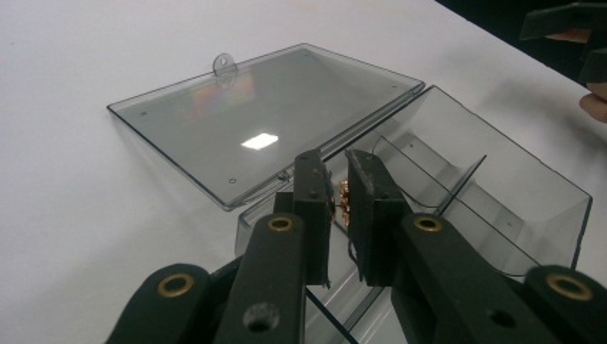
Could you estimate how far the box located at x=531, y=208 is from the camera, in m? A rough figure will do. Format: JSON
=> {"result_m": 0.22}
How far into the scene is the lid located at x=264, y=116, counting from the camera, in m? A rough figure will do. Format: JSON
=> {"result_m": 0.23}
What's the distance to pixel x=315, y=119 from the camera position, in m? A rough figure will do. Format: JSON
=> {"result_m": 0.24}
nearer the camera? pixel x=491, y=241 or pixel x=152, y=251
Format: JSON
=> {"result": "pixel x=152, y=251"}
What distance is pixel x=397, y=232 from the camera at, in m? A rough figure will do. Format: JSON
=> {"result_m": 0.07}
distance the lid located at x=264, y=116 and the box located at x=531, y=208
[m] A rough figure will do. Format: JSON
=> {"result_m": 0.20}
